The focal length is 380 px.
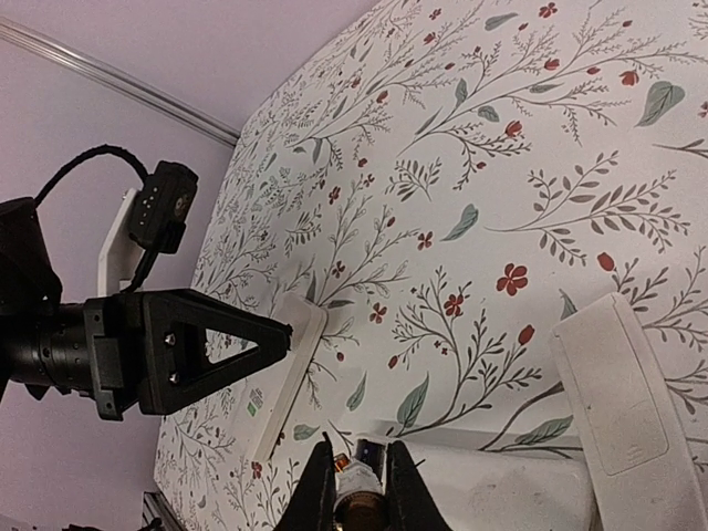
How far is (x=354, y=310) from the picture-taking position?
0.842 ft

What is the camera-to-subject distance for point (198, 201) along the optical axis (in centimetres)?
70.0

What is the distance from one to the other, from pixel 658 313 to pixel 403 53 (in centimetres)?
32.2

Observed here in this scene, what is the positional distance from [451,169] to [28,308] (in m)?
0.28

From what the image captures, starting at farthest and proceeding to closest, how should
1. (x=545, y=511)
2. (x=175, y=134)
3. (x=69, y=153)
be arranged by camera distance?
(x=175, y=134)
(x=69, y=153)
(x=545, y=511)

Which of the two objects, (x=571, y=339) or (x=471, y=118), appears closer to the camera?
(x=571, y=339)

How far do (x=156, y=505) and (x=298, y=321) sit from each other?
0.47 metres

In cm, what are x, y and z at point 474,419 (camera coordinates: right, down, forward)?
(5.6, 7.4, 16.3)

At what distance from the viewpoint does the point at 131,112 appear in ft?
2.06

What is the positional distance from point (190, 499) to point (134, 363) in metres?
0.31

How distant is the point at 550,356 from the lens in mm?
145

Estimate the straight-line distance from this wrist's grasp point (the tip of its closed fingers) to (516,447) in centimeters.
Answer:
8.8

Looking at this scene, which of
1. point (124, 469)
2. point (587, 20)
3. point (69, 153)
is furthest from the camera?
point (69, 153)

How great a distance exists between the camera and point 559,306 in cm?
15.0

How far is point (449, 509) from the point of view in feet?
0.43

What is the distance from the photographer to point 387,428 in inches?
7.83

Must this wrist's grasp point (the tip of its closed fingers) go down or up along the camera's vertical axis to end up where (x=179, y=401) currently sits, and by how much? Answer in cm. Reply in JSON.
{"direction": "down", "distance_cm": 2.1}

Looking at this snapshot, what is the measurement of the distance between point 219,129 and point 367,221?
23.80 inches

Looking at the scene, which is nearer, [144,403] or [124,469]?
[144,403]

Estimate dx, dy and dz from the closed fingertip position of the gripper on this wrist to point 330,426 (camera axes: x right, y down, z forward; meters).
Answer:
(-0.018, 0.056, 0.141)

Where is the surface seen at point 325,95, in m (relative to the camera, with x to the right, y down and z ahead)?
(-0.038, -0.210, 0.441)

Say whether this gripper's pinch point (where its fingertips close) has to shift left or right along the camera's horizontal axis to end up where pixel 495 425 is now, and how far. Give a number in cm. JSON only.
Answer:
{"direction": "right", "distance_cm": 6.2}

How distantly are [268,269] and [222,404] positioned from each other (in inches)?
6.04

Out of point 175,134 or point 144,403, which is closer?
point 144,403

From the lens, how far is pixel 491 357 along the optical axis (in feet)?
0.55

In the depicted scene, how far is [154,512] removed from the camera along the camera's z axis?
451mm

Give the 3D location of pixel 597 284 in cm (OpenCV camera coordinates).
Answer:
(10.4, 0.9, 13.9)
